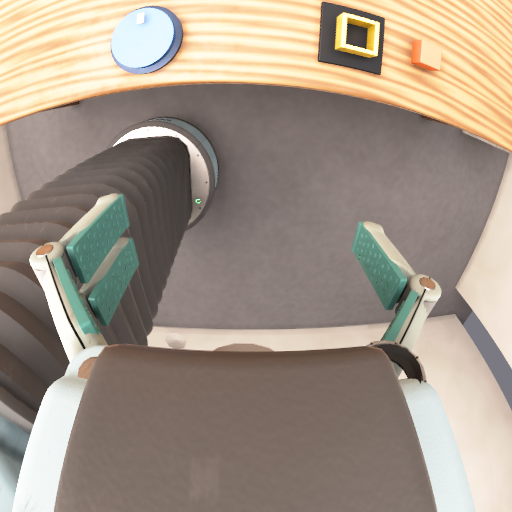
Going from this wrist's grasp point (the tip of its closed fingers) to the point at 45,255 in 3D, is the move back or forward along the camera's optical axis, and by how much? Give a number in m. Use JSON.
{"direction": "back", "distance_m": 0.061}

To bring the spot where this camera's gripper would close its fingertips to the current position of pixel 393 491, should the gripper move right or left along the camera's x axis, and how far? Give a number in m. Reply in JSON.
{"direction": "right", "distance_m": 0.017}

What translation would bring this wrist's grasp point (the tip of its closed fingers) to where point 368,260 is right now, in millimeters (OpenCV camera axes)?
(61, 15, -13)

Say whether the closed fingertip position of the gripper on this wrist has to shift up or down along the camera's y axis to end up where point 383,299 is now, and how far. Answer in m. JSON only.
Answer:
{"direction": "down", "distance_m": 0.032}

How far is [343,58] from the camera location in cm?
33.4

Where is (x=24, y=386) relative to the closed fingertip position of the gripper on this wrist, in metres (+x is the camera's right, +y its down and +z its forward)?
(-0.202, 0.130, 0.014)

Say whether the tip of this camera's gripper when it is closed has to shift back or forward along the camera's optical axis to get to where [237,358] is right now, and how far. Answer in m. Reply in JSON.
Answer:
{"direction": "back", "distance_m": 0.110}

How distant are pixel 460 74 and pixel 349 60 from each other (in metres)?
0.273

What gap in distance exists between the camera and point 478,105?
36.1 cm

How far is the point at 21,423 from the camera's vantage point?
0.484 feet

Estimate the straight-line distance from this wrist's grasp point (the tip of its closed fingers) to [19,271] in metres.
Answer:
0.260

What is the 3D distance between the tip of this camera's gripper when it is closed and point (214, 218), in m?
1.219

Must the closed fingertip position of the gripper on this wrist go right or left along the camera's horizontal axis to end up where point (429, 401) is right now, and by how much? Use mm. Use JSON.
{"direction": "right", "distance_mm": 39}

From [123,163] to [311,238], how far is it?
1.088m

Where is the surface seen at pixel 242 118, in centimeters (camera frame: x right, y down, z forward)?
(-6.0, -60.9, 104.2)

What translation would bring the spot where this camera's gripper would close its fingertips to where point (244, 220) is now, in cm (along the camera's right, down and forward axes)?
(-5.3, -17.1, 120.3)

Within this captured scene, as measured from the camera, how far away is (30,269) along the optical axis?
21.6cm

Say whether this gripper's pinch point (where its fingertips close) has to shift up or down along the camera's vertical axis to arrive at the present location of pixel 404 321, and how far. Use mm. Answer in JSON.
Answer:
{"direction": "down", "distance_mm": 34}

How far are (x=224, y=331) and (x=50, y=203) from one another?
1.588 meters

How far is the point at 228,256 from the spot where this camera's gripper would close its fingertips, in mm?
1334
